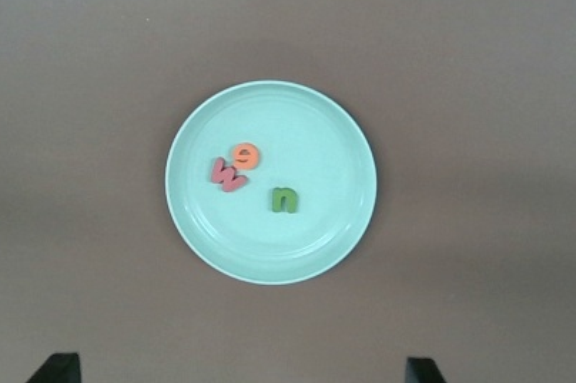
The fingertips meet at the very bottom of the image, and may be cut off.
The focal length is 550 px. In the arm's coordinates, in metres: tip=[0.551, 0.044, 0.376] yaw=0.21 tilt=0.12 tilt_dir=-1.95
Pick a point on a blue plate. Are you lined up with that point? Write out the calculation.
Blue plate: at (314, 148)
Spot straight below the gripper: (294, 149)
Gap right in the image ≈ 0.018 m
Gap up in the image ≈ 0.000 m
Image right, in the arm's axes = (cos(yaw), sin(yaw)) = (cos(0.21), sin(0.21)) = (0.978, 0.208)
Image up, in the arm's axes = (-sin(yaw), cos(yaw)) = (-0.208, 0.978)
Move = gap right × image right + gap up × image up = 0.018 × (0.978, 0.208) + 0.000 × (-0.208, 0.978) = (0.018, 0.004) m
Target = tip + move = (0.551, 0.044) + (0.018, 0.004) = (0.569, 0.048) m
Length of the move = √(0.018² + 0.004²) = 0.018 m
Lined up (within 0.02 m)? 0.018 < 0.02, so yes
